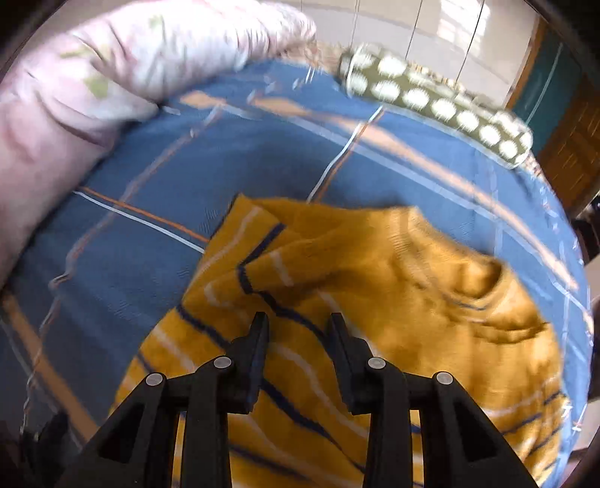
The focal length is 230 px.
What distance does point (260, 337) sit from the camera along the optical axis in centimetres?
9.6

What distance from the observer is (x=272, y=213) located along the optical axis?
0.174 metres

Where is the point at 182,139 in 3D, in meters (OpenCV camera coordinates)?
(-0.142, -0.145, 0.230)

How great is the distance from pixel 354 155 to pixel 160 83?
11.88 inches

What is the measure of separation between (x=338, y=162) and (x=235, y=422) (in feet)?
0.787

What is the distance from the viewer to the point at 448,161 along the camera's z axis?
25.2 centimetres

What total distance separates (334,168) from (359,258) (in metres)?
0.116

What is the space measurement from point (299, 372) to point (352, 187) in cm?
16.9

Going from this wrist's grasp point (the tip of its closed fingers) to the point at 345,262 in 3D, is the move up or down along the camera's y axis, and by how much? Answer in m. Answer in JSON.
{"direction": "up", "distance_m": 0.034}

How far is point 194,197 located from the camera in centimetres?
19.0

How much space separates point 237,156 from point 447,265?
22.7cm

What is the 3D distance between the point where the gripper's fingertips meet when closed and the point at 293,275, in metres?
0.028

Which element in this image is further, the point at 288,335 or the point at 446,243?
the point at 446,243

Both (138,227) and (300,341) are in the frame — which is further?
(138,227)

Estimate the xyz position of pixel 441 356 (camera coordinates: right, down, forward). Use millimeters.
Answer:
(94, 64, 120)

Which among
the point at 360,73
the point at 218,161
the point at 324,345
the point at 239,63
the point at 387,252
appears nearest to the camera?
the point at 324,345

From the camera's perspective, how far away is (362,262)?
5.91 inches

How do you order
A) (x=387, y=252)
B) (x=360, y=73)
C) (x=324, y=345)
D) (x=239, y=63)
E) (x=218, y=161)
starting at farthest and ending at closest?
(x=239, y=63)
(x=360, y=73)
(x=218, y=161)
(x=387, y=252)
(x=324, y=345)

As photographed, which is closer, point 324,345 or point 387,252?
point 324,345

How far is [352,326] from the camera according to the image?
4.98 inches

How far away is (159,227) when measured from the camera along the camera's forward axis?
17.2 centimetres

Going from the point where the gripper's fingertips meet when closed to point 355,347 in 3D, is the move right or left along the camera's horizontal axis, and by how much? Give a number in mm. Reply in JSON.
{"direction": "right", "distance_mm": 22}

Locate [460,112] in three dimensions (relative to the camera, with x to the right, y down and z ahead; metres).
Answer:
(0.277, -0.249, 0.260)

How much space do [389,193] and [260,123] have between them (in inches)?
6.76

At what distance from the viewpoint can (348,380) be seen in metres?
0.073

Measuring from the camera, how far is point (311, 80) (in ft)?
1.091

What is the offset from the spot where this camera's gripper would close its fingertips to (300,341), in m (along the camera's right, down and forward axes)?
(0.000, 0.010, -0.005)
